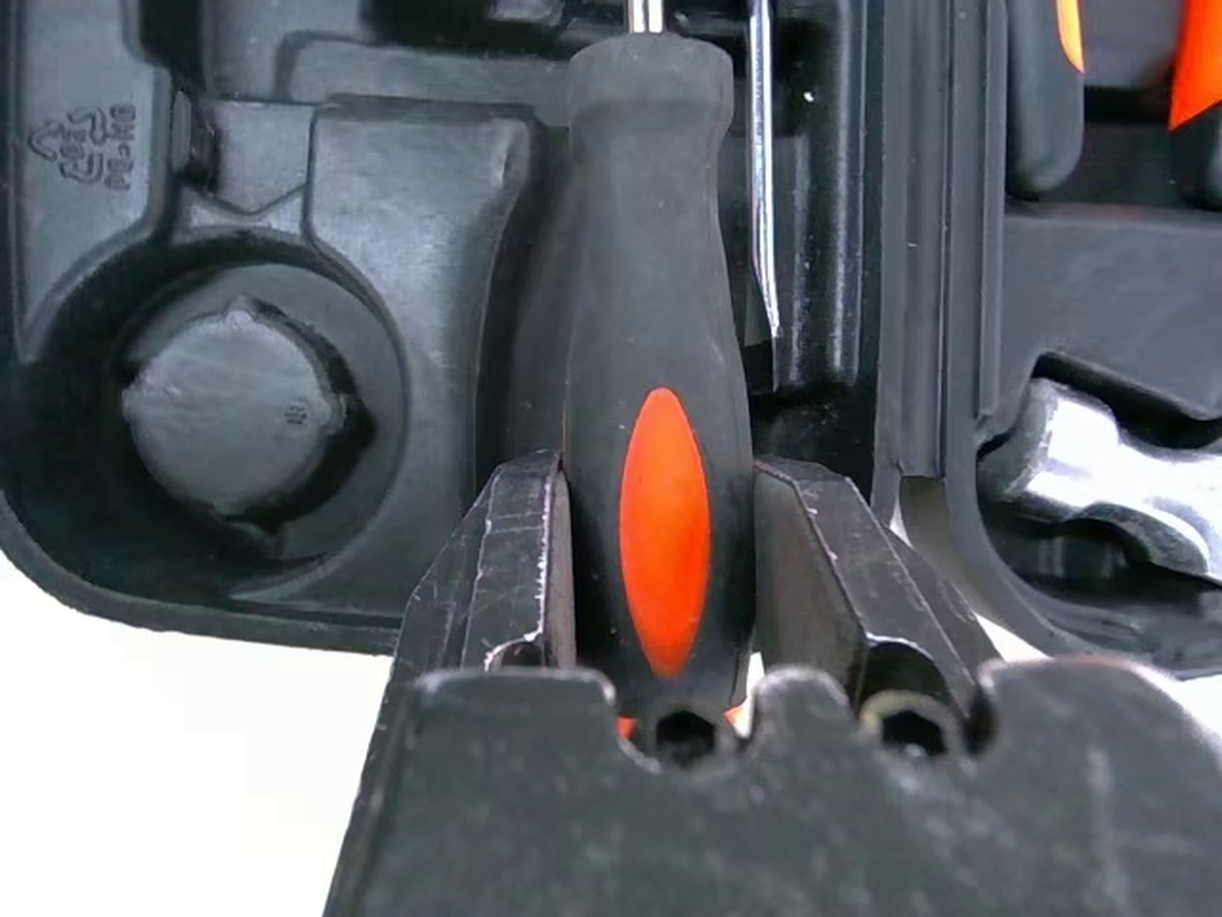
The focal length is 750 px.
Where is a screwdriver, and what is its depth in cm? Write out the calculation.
Pixel: (650, 438)
Edges: (570, 359), (740, 356)
Size in pixels = sqrt((740 - 570)^2 + (359 - 356)^2) = 170 px
Real size: about 2.0 cm
Depth = focal length * real size / size in pixels = 750 * 2.0 / 170 = 8.8 cm
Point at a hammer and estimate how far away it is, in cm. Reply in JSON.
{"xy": [1106, 478], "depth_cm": 12.4}
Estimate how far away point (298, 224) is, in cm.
11.7
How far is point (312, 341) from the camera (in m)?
0.119
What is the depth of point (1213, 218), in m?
0.125
